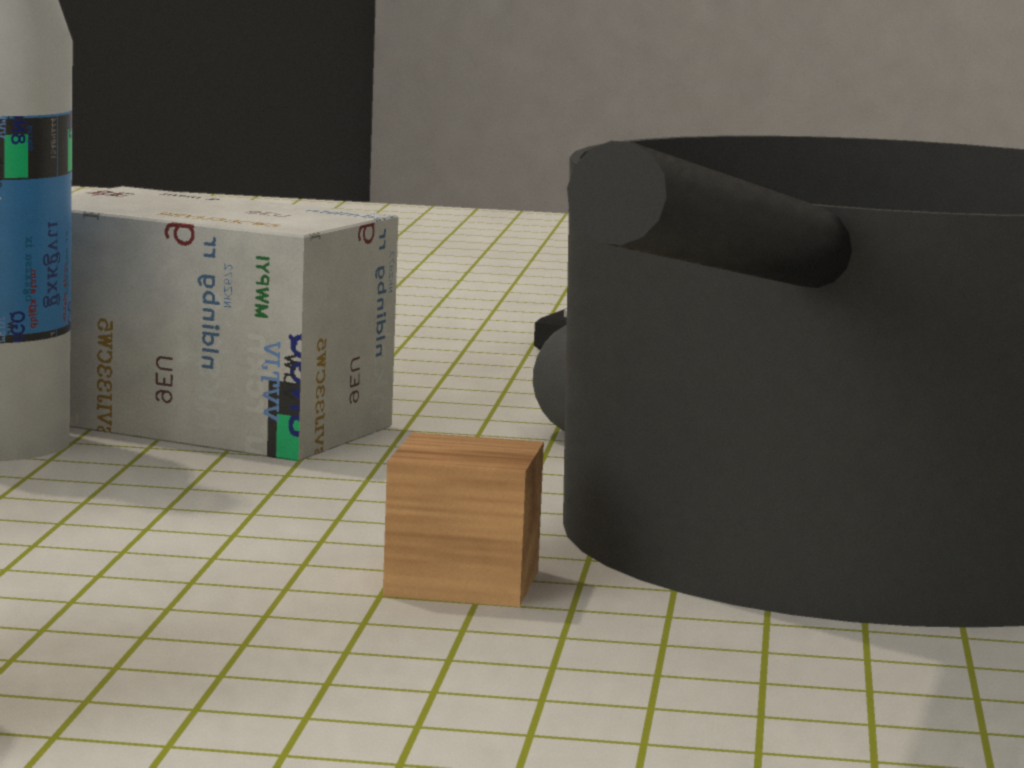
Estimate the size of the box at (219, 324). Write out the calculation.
Real span ~ 11.5 cm
Edge pixels: (71, 309), (393, 343)
Apparent span = sqrt((393 - 71)**2 + (343 - 309)**2) = 324 px
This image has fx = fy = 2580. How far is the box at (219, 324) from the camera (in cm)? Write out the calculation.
Distance = focal length * real span / apparent span = 2580 * 11.5 / 324 = 91.6 cm
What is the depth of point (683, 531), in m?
0.732
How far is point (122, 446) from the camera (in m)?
0.889
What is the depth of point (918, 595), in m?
0.710
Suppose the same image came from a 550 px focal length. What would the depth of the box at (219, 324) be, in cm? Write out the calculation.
Distance = focal length * real span / apparent span = 550 * 11.5 / 324 = 19.5 cm
